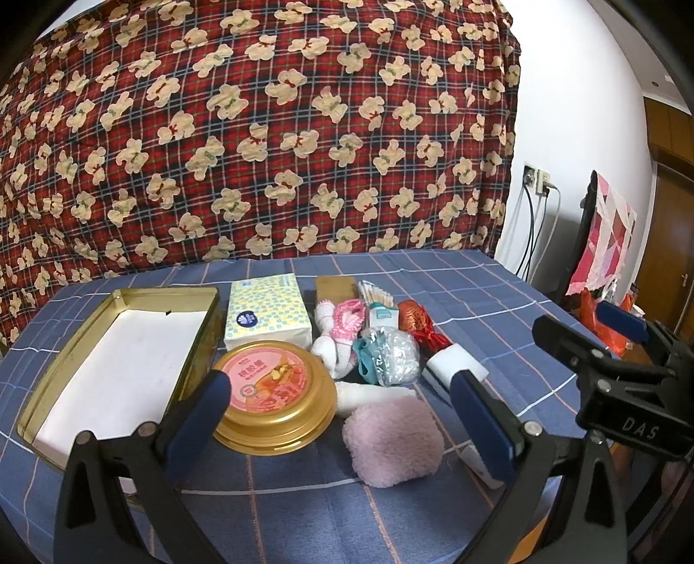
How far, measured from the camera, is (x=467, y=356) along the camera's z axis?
268mm

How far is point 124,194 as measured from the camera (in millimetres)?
365

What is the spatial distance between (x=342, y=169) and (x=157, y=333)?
454mm

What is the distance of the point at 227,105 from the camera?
1.161 feet

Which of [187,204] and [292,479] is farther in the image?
[187,204]

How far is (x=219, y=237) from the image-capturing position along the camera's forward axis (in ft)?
1.62

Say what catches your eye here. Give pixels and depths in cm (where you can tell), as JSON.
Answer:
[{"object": "dotted tissue box", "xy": [267, 315], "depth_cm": 28.0}, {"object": "open gold tin", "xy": [130, 347], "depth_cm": 26.7}, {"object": "pink fluffy cloth", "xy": [395, 438], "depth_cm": 17.1}, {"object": "round gold tin", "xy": [273, 391], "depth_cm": 19.2}, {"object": "clear crinkly bag", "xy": [391, 356]}, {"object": "red satin pouch", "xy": [419, 323], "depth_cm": 32.6}]

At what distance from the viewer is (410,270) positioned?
540mm

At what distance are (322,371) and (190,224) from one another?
1.373 feet

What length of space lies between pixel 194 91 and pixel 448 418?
62.0cm

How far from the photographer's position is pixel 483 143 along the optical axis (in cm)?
55.2

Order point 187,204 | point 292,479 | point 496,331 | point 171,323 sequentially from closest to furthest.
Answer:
point 292,479
point 171,323
point 496,331
point 187,204

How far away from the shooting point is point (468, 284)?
0.50 meters

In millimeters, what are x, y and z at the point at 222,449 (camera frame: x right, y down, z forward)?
(-101, 132, 186)

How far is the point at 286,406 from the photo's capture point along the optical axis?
0.18 m

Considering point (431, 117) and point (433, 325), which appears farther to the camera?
point (431, 117)

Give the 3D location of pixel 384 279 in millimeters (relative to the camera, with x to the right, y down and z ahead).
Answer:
(86, -32, 498)

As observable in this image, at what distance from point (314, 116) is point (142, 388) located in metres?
0.52
